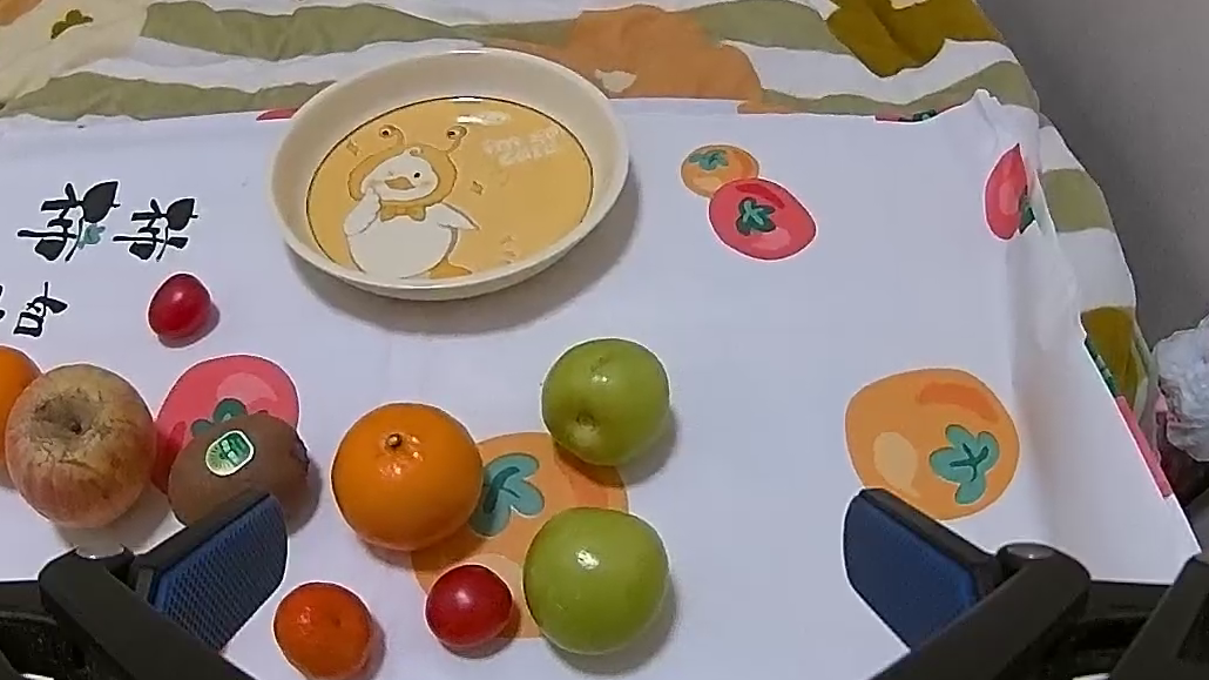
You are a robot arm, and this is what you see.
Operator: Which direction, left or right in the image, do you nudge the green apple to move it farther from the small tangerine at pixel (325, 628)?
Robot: right
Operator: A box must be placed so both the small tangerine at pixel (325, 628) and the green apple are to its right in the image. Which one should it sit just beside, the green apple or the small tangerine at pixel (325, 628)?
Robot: the small tangerine
